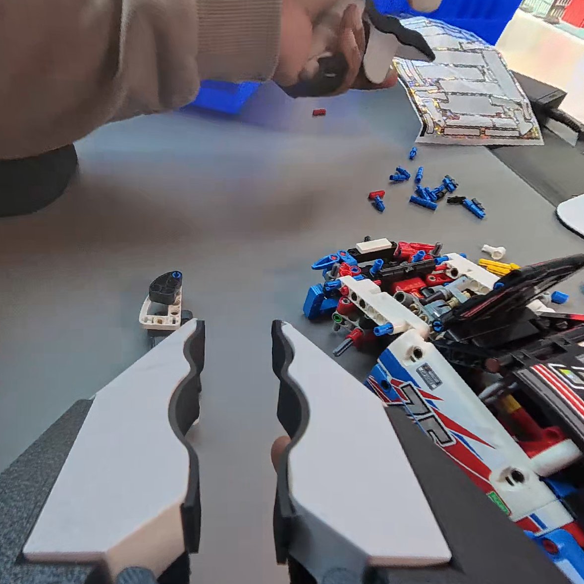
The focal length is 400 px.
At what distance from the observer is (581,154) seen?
0.526 meters

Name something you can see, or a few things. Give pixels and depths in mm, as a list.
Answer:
- small black-and-white lego sub-assembly (162, 303): 248 mm
- sticker sheet (466, 101): 515 mm

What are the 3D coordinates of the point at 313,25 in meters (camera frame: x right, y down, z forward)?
(0.011, -0.183, 0.328)

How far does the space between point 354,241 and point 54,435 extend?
0.934ft

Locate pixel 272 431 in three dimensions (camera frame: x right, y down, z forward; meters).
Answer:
(-0.011, 0.075, 0.199)

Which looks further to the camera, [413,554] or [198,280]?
[198,280]

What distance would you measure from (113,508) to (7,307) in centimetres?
21.9

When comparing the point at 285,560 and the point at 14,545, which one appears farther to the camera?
the point at 285,560

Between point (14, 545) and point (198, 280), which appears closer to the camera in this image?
point (14, 545)

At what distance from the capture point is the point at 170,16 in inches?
10.32

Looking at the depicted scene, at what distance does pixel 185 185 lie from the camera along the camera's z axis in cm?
35.3

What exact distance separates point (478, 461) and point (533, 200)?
335mm

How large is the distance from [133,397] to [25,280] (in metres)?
0.207

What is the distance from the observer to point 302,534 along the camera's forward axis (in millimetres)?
66

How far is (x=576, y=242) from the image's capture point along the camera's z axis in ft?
1.263

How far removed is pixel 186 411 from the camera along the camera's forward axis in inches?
3.78

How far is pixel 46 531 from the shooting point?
0.055 meters

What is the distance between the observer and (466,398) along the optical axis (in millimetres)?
178
